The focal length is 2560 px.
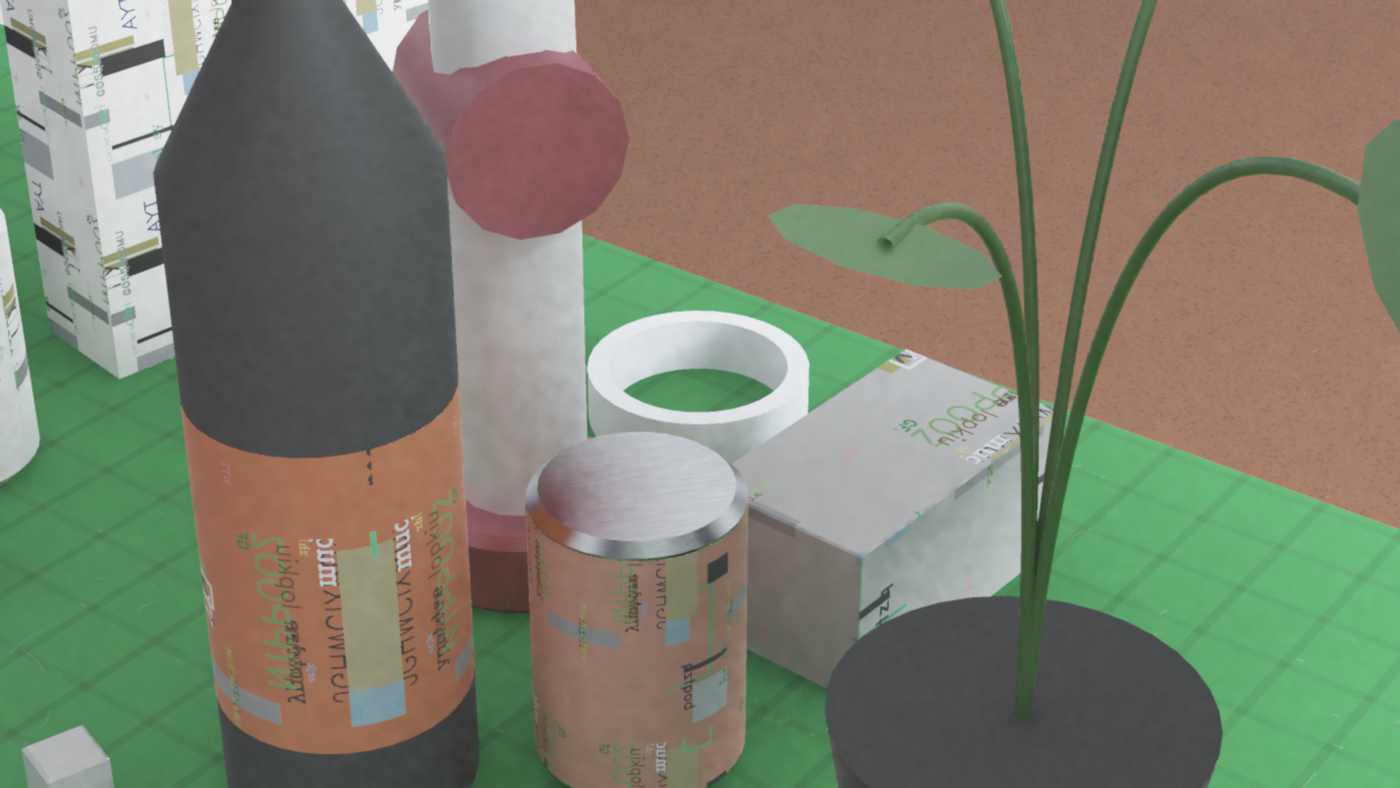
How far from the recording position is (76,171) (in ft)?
3.524

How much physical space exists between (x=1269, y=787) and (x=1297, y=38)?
2308 mm

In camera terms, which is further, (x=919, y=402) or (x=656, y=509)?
(x=919, y=402)

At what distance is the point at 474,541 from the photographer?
3.130 feet

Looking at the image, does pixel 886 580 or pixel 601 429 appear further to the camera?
pixel 601 429

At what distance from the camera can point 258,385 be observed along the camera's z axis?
0.765 m

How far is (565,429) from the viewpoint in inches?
37.56

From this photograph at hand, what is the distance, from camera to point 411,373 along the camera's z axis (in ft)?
2.554

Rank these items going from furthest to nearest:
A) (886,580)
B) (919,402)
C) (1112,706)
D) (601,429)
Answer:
(601,429), (919,402), (886,580), (1112,706)

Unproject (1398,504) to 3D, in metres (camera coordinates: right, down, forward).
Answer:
(0.603, 0.095, 2.204)

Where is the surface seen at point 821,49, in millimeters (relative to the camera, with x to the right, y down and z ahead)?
(144, -409, 3032)

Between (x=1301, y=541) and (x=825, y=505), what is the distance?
8.52 inches

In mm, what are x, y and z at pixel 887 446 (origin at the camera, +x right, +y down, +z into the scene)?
(70, 20, 950)

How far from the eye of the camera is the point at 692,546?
82.1 centimetres

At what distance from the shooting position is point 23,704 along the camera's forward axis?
922mm

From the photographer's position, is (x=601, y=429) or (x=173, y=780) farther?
(x=601, y=429)

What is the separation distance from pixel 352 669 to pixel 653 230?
183.6cm

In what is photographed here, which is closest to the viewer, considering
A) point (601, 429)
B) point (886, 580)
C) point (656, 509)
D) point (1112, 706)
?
point (1112, 706)

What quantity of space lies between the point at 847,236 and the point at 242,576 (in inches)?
12.62

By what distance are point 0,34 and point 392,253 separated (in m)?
0.767

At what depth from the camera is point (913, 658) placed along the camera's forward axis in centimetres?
77.4

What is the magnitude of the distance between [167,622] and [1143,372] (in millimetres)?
1560

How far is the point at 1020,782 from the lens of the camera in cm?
72.5
